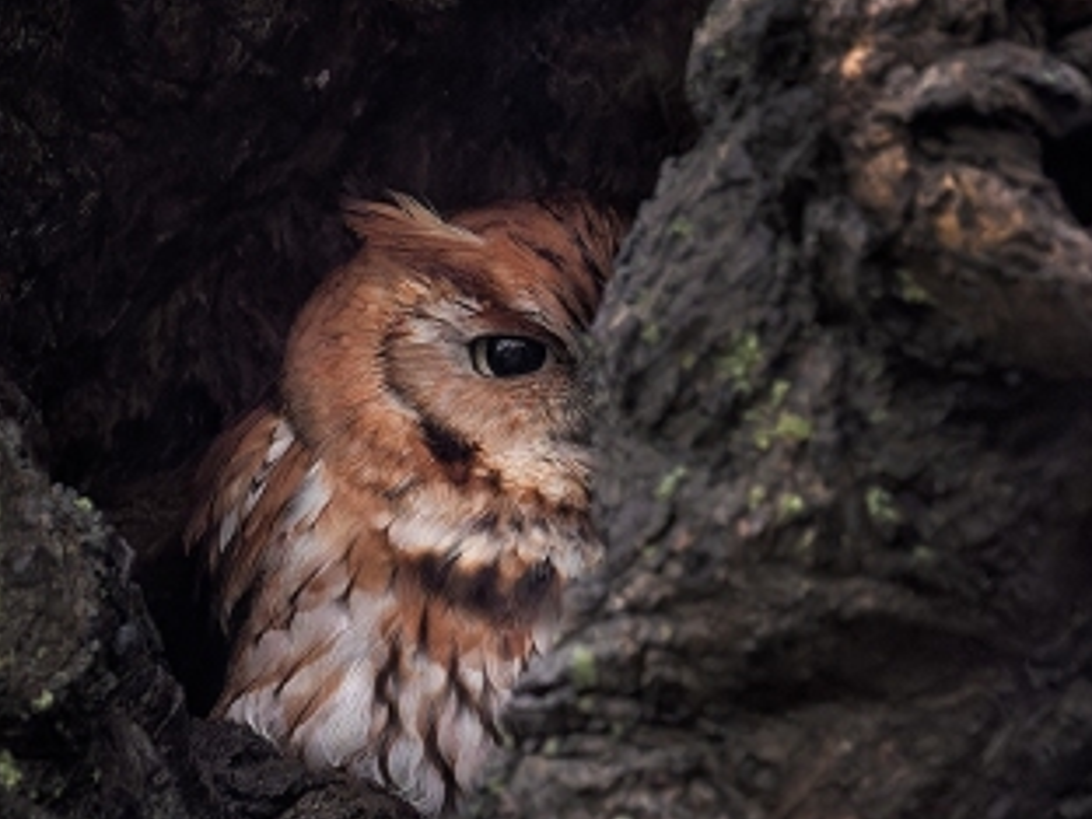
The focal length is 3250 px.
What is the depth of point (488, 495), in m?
0.598
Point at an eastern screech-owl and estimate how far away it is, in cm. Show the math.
Position in the image: (414, 491)
Endpoints: (330, 764), (498, 204)
Apparent span = sqrt((498 - 330)**2 + (764 - 204)**2) = 585 px
Real span ~ 10.7 cm
Depth = focal length * real span / apparent span = 3250 * 10.7 / 585 = 59.4 cm
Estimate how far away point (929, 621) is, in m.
0.405
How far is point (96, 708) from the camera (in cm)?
45.4
